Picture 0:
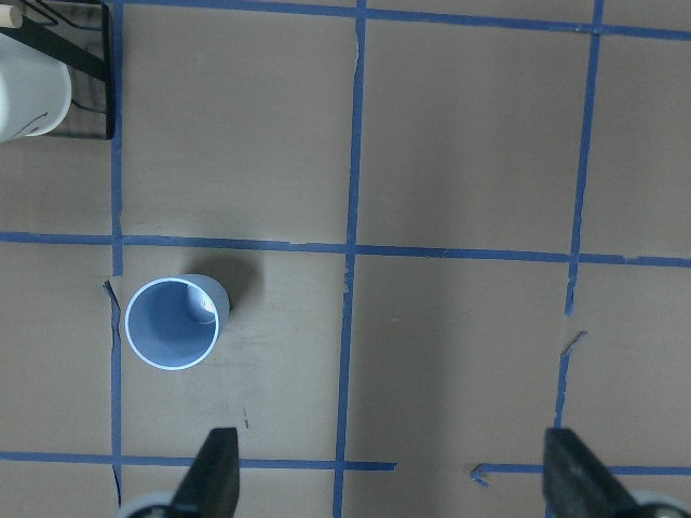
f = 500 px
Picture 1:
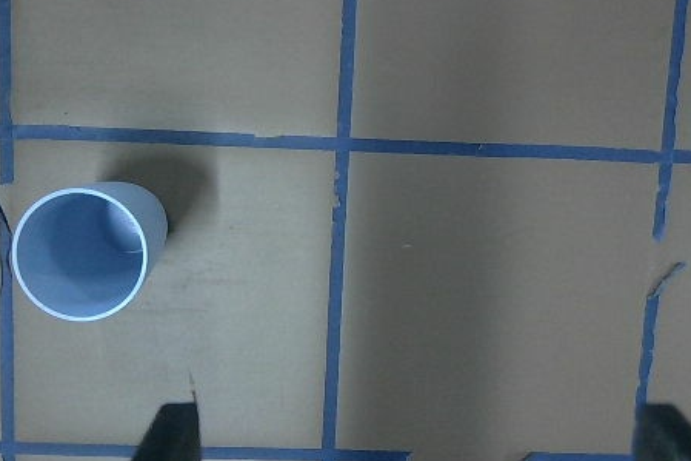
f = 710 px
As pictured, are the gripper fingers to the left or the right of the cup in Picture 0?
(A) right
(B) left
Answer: (A)
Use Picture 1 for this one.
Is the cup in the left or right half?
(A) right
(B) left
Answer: (B)
